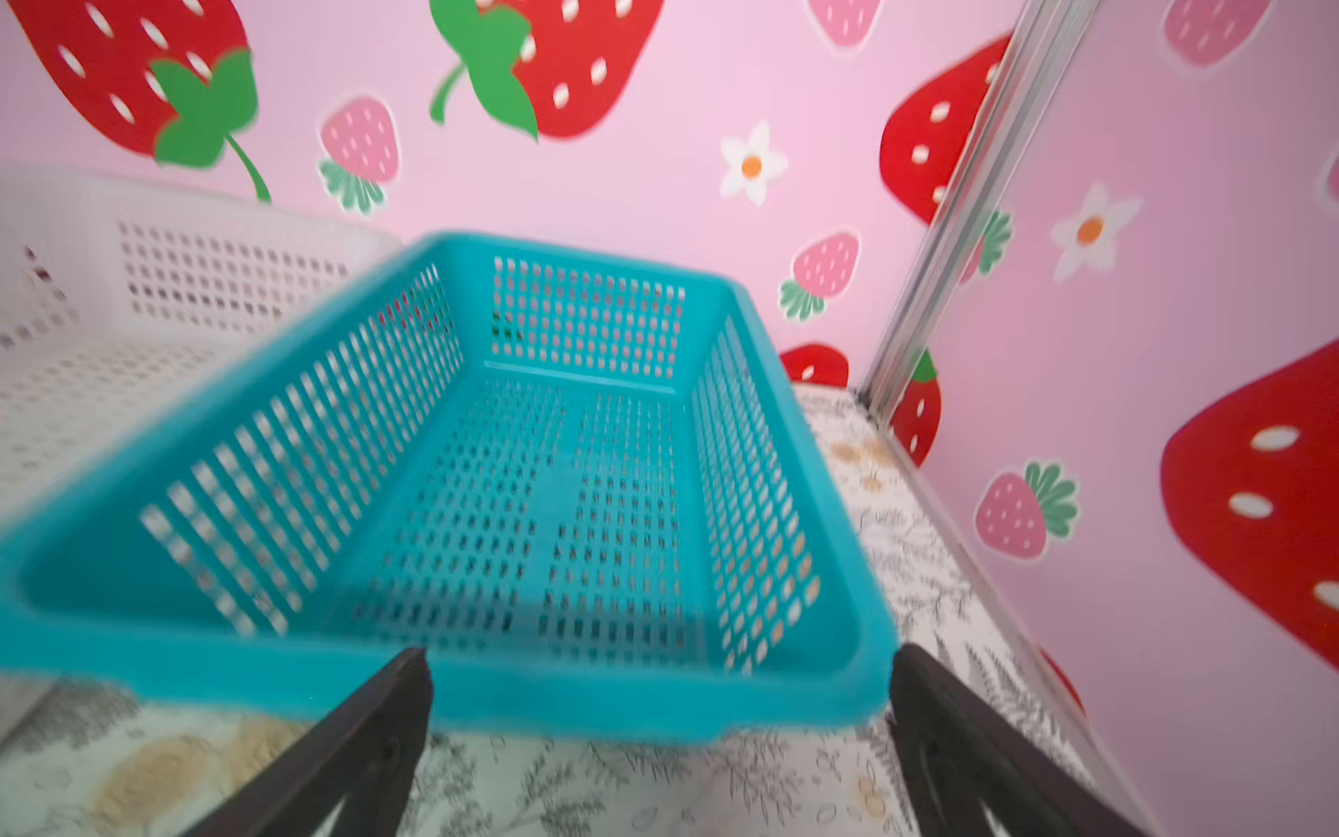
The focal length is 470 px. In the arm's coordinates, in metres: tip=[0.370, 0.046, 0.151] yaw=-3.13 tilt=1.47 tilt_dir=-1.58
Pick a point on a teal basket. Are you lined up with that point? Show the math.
Teal basket: at (509, 469)
Where the gripper would land if lowered vertically: below the image
Offset right in the image: about -0.083 m
Offset up in the image: about 0.204 m
Image right, in the arm's axes = (cos(yaw), sin(yaw)) = (cos(-3.13), sin(-3.13)) = (-1.000, -0.012)
Image up, in the arm's axes = (-sin(yaw), cos(yaw)) = (0.012, -1.000)
Move = offset right * image right + offset up * image up = -0.083 * (-1.000, -0.012) + 0.204 * (0.012, -1.000) = (0.085, -0.203) m
Goal = tip + move = (0.370, 0.046) + (0.085, -0.203) = (0.455, -0.157) m
Length of the move = sqrt(0.085^2 + (-0.203)^2) = 0.220 m
Lined up (within 0.02 m)? 0.220 >= 0.02, so no
